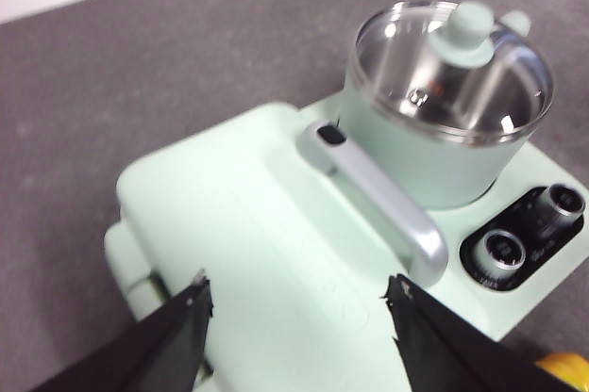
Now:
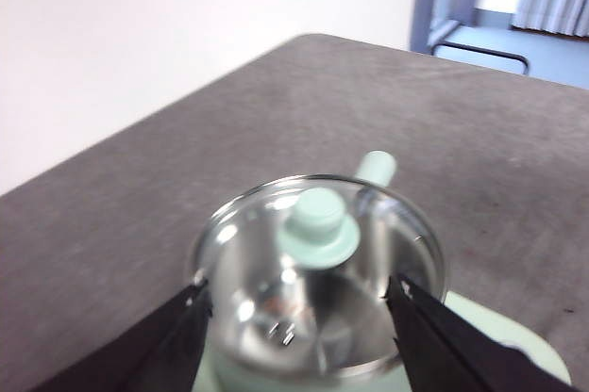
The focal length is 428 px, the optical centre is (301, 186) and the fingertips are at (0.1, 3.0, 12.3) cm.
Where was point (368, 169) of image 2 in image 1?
[511, 18]
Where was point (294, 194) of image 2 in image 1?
[445, 14]
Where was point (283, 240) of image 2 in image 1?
[434, 42]
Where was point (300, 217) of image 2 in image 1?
[458, 21]
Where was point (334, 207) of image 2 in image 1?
[487, 20]
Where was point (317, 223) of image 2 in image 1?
[469, 29]
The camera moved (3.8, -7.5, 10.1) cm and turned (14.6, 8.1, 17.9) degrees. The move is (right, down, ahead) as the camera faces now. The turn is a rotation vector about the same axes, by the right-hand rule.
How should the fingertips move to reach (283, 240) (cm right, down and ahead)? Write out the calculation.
Same point in image 1: (434, 42)
Lens distortion: small
Without the rotation = (434, 42) rotated by (-14.6, -8.1, -17.9) degrees = (335, 135)
Parallax in y = 135 − 240 = -105 px
Pixels from centre = 135 − 186 = -51 px
Depth = (focal length × move down − pixels from centre × move ahead) / parallax = (428 × (-7.5) − (-51) × 10.1) / (-105) = (-3210 − (-515.1)) / (-105) = -2694.9 / (-105) = 25.7 cm
Right of the camera = (x − centre x) × depth / focal length = (283 − 301) × 25.7 / 428 = -1.1 cm
Down from the camera = (y − centre y) × depth / focal length = (240 − 186) × 25.7 / 428 = 3.2 cm
Offset = (right, down, depth) − fingertips = (-1.1, 3.2, 25.7) − (0.1, 3.0, 12.3) = (-1.2, 0.2, 13.4) cm
Between the fingers? no
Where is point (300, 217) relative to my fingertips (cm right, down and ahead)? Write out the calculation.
Same point in image 1: (458, 21)
Lens distortion: small
Without the rotation = (458, 21) rotated by (-14.6, -8.1, -17.9) degrees = (349, 113)
Parallax in y = 113 − 217 = -104 px
Pixels from centre = 113 − 186 = -73 px
Depth = (focal length × move down − pixels from centre × move ahead) / parallax = (428 × (-7.5) − (-73) × 10.1) / (-104) = (-3210 − (-737.3)) / (-104) = -2472.7 / (-104) = 23.8 cm
Right of the camera = (x − centre x) × depth / focal length = (300 − 301) × 23.8 / 428 = -0.1 cm
Down from the camera = (y − centre y) × depth / focal length = (217 − 186) × 23.8 / 428 = 1.7 cm
Offset = (right, down, depth) − fingertips = (-0.1, 1.7, 23.8) − (0.1, 3.0, 12.3) = (-0.2, -1.3, 11.5) cm
Between the fingers? no
